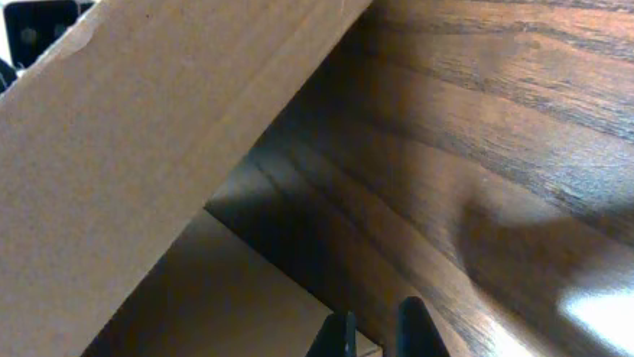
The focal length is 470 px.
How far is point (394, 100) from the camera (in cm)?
11.6
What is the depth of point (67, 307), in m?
0.083
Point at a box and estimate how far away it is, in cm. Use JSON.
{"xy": [61, 195], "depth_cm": 7.7}
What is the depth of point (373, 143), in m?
0.125
